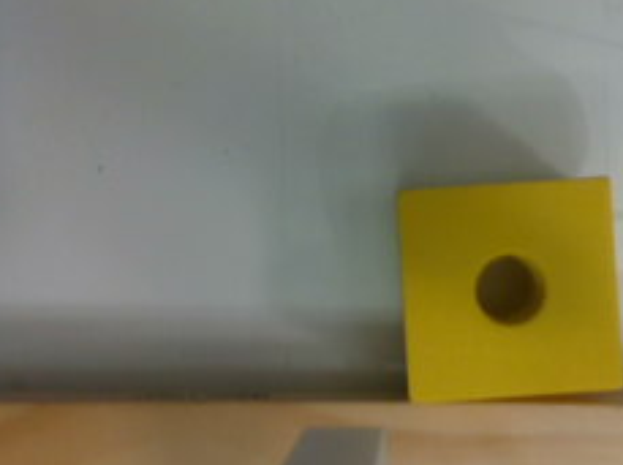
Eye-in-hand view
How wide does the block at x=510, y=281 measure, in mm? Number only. 50
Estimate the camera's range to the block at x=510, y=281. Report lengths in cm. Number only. 21.5
